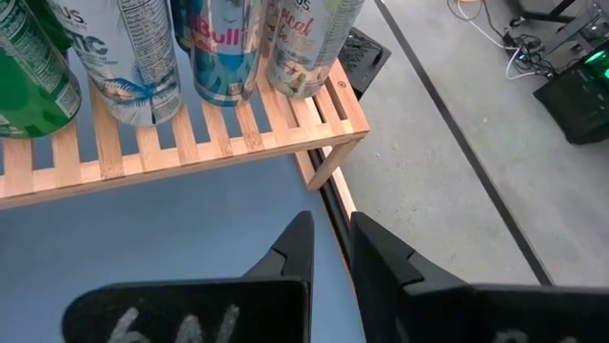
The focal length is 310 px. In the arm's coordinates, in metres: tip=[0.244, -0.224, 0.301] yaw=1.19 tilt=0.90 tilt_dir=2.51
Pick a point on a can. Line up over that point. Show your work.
Can: at (41, 98)
Spot straight below the gripper: (240, 305)
Error right in the picture ≈ -0.158 m
Error up in the picture ≈ 0.094 m
Picture right, in the arm's axes = (cos(yaw), sin(yaw)) = (cos(1.19), sin(1.19)) = (0.372, 0.928)
Picture up, in the arm's axes = (-sin(yaw), cos(yaw)) = (-0.928, 0.372)
Move = error right × picture right + error up × picture up = -0.158 × (0.372, 0.928) + 0.094 × (-0.928, 0.372) = (-0.146, -0.112) m
New position = tip + move = (0.244, -0.224) + (-0.146, -0.112) = (0.098, -0.336) m
Distance to move = √((-0.146)² + (-0.112)²) = 0.184 m
Lined up before moving (within 0.02 m)? 0.184 ≥ 0.02, so no
